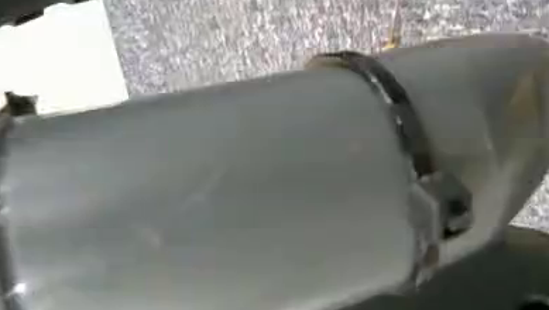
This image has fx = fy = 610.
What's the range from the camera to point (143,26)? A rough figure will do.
That's 96 centimetres.
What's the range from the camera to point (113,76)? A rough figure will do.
It's about 103 centimetres away.
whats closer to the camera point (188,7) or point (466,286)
Point (466,286), it seems.
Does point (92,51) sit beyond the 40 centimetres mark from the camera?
Yes
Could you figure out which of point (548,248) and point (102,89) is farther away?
Point (102,89) lies farther out.
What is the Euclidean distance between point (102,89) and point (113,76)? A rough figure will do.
3 centimetres or so.
